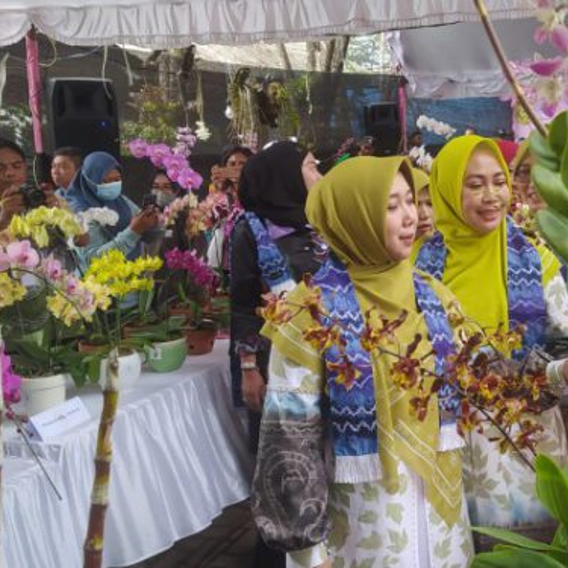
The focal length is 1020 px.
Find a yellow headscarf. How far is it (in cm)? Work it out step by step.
Pixel: (390, 294)
Opposite edges: (341, 164), (447, 521)
Apparent span = √((447 - 341)² + (521 - 164)²) = 372 px
Real span ≈ 83.3 cm
Distance = focal length × real span / apparent span = 1020 × 83.3 / 372 = 228.4 cm
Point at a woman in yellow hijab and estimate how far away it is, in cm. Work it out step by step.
Pixel: (500, 303)
Opposite edges: (473, 137), (533, 536)
Apparent span = √((533 - 473)² + (536 - 137)²) = 403 px
Real span ≈ 105.2 cm
Distance = focal length × real span / apparent span = 1020 × 105.2 / 403 = 266.3 cm
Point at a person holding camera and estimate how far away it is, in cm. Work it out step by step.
Pixel: (112, 199)
Opposite edges: (84, 159), (138, 255)
Apparent span = √((138 - 84)² + (255 - 159)²) = 110 px
Real span ≈ 50.4 cm
Distance = focal length × real span / apparent span = 1020 × 50.4 / 110 = 467.3 cm
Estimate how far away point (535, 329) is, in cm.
266.0
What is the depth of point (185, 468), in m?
3.591
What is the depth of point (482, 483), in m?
2.512
